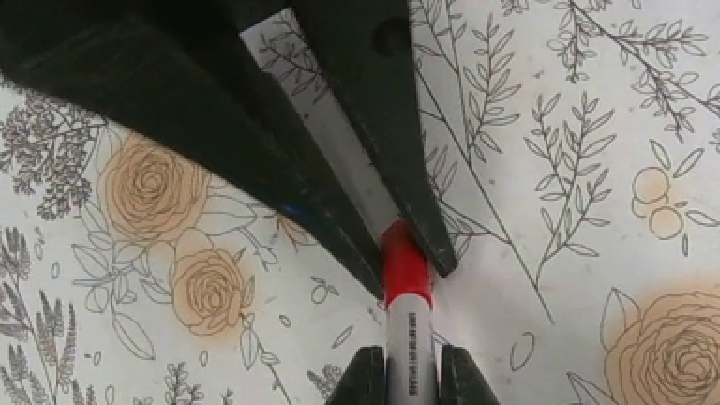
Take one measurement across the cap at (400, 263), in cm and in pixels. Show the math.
Real size ~ 1.1 cm
Endpoints: (384, 264), (429, 262)
Size in pixels = sqrt((429 - 384)**2 + (264 - 262)**2) = 45 px
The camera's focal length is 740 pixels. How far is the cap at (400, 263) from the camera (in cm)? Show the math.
Distance from the camera = focal length * real size / size in pixels = 740 * 1.1 / 45 = 18.1 cm
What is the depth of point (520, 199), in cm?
20.0
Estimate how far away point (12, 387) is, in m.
0.247
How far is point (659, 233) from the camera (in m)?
0.188
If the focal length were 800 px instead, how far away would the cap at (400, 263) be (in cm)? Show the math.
Distance from the camera = focal length * real size / size in pixels = 800 * 1.1 / 45 = 19.6 cm
